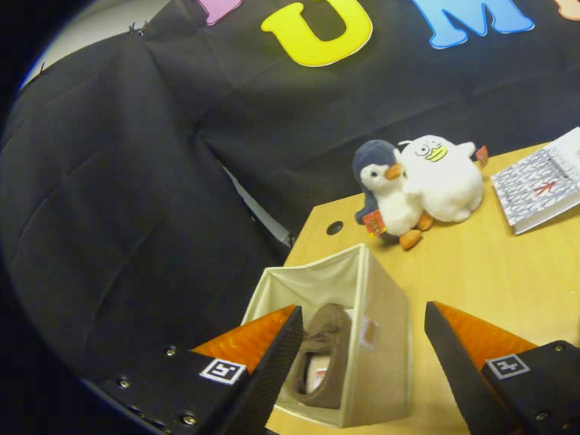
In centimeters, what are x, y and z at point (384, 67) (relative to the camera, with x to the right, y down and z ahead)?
(22.7, -47.7, 54.3)

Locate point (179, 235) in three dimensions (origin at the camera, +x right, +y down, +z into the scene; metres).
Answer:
(-0.399, 0.075, 0.843)

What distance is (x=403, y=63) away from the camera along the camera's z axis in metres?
0.510

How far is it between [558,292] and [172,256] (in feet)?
3.259

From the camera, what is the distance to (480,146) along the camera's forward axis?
0.548 metres

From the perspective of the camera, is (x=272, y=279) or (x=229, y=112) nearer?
(x=272, y=279)

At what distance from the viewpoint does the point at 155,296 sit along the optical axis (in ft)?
2.402

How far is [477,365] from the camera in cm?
6.1

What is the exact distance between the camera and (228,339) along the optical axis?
0.112 m

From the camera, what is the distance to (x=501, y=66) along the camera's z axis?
1.199 feet

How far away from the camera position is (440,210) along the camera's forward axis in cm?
40.4

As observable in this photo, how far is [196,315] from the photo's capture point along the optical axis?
81.7 cm

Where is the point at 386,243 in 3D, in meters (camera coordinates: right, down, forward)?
(0.205, 0.067, 0.515)

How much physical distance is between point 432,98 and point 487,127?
0.190 meters

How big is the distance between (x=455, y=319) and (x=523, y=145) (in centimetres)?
74.5

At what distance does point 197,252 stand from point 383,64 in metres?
0.913

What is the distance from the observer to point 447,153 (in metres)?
0.380

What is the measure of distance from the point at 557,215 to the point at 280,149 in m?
0.826

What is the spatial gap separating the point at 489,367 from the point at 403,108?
0.731 metres

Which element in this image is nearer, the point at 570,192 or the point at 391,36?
the point at 570,192

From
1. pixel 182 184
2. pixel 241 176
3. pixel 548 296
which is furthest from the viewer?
pixel 241 176

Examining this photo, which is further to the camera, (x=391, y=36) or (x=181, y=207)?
(x=181, y=207)

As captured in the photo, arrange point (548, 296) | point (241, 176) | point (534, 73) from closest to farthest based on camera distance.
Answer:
point (548, 296)
point (534, 73)
point (241, 176)
